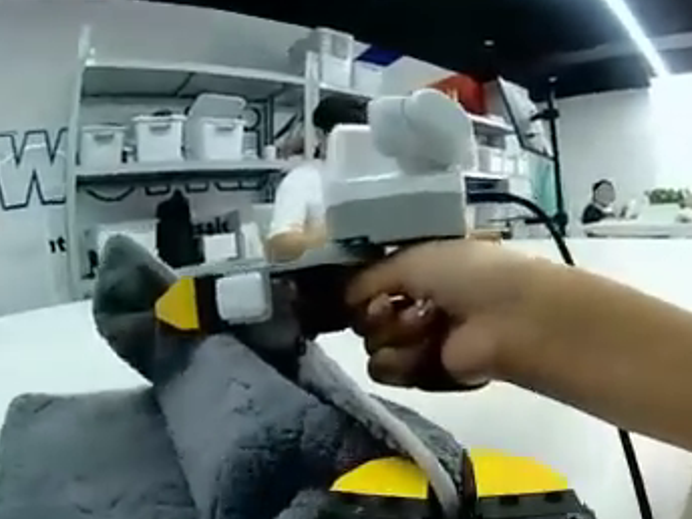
(1) Can you tell me whether the shelf at (184, 169) or the spot at pixel (218, 182) is closer to the camera?
Solution: The shelf at (184, 169)
(2) Order the spot at pixel (530, 316) and the spot at pixel (596, 133) by distance to the camera: which is closest?
Solution: The spot at pixel (530, 316)
(3) how far away is the spot at pixel (411, 103) from the camera in this shot
Solution: Approximately 0.2 m
(4) Tell me the distance from the viewpoint to the spot at pixel (139, 212).
Solution: Approximately 2.6 m
(5) Give me the direct distance from the shelf at (184, 169) to the spot at pixel (218, 182).
Solution: Approximately 0.8 m
(6) Please give distance of the spot at pixel (596, 133) from the spot at pixel (578, 23).
Solution: Approximately 1.8 m
(7) Has the spot at pixel (580, 294) got more than 0.3 m of space between it and the camera? (yes/no)
Solution: No
